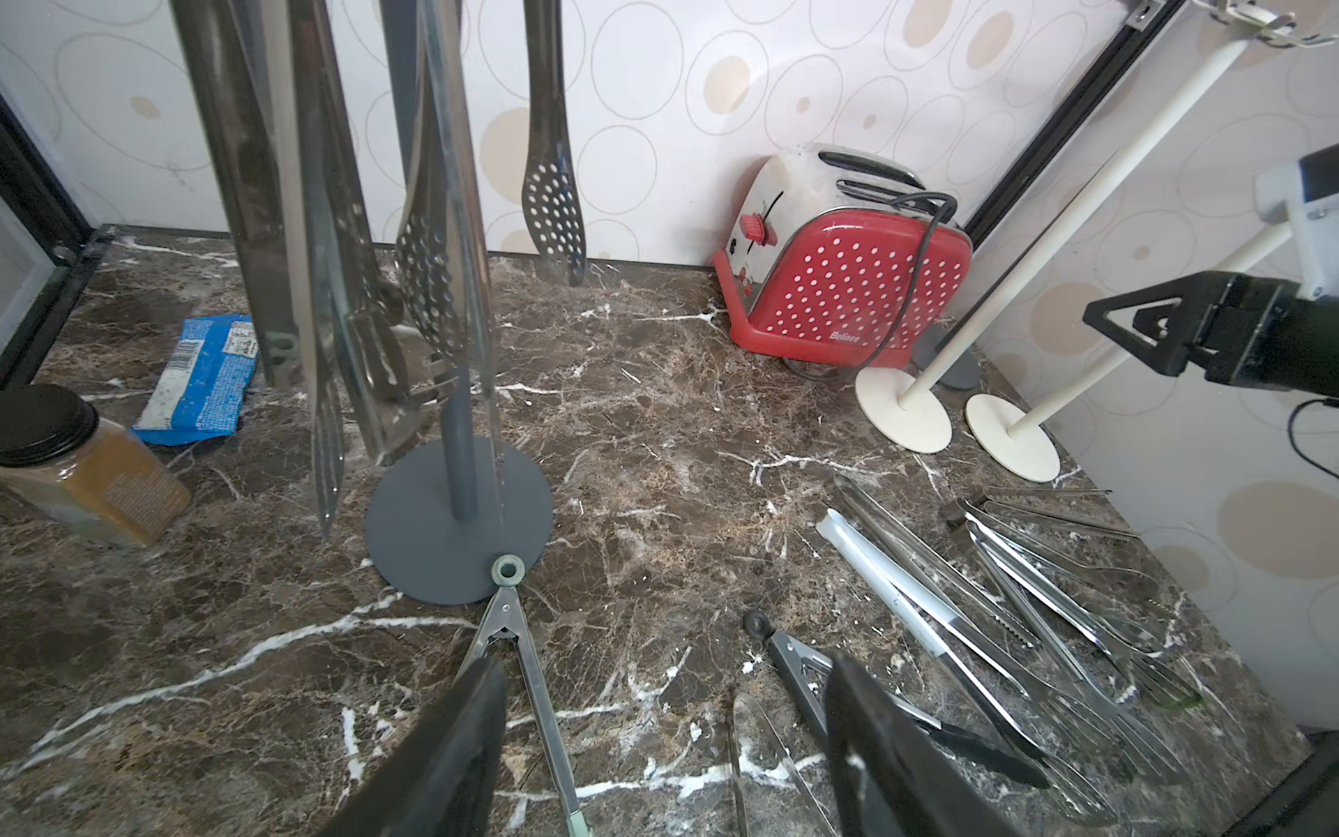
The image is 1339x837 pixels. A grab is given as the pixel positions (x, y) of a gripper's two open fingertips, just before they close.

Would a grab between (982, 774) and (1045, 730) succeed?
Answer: No

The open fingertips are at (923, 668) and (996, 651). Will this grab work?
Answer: Yes

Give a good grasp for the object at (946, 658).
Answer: [[914, 656], [975, 623]]

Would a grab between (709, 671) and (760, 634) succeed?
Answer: No

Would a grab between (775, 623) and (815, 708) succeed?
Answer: No

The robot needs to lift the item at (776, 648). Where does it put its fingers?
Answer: [[770, 700], [807, 629]]

